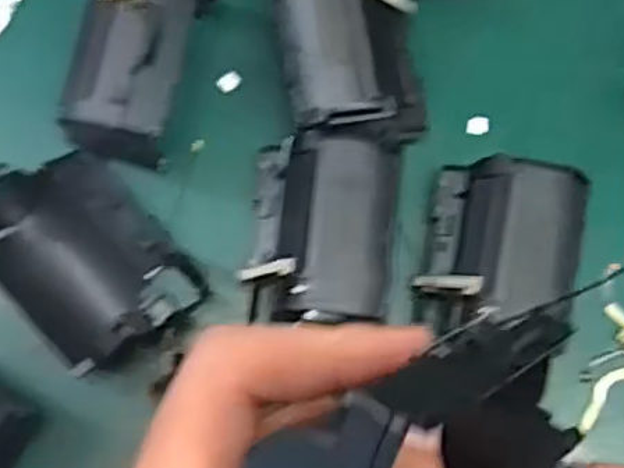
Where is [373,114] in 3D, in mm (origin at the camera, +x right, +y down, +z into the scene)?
(21, -40, 285)

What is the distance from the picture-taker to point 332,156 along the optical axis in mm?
278

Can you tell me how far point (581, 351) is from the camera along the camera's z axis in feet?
0.995

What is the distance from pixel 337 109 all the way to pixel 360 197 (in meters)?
0.031

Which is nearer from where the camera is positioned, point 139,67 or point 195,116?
point 139,67

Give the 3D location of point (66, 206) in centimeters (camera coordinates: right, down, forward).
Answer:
(-8.7, -0.9, 30.2)

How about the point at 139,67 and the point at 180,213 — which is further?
the point at 180,213

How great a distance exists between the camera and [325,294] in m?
0.267

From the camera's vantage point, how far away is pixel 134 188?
30.8 cm

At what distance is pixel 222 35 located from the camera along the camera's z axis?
327mm

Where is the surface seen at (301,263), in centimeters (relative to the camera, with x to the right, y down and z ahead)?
(-0.3, 1.0, 27.0)

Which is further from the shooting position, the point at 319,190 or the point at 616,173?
the point at 616,173

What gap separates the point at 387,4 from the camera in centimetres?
30.6

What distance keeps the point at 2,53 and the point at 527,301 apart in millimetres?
214

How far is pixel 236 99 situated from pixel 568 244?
13.6 cm

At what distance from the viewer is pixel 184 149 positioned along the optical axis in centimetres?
31.6

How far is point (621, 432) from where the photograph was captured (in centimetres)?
29.8

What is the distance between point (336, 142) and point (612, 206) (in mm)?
123

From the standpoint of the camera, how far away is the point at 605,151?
32.3cm

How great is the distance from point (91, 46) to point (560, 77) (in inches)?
6.88

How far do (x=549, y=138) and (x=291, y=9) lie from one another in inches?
4.36
